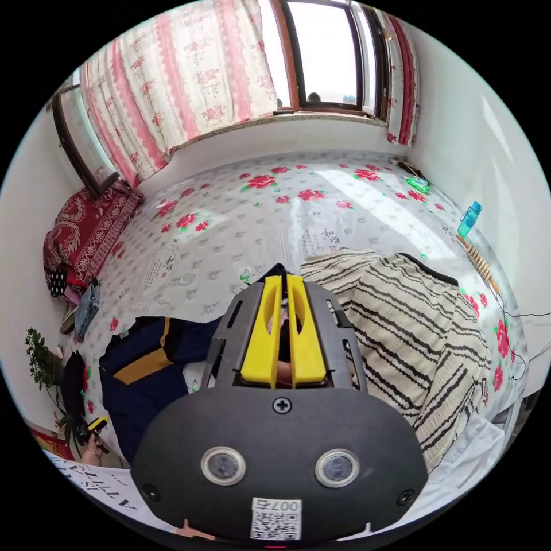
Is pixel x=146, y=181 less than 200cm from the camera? yes
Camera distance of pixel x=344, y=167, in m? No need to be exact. 1.01m
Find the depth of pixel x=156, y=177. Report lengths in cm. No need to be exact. 110cm
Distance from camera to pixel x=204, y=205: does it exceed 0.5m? yes
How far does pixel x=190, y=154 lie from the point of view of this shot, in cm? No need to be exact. 103cm
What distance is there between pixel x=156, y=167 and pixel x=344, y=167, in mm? 1564mm
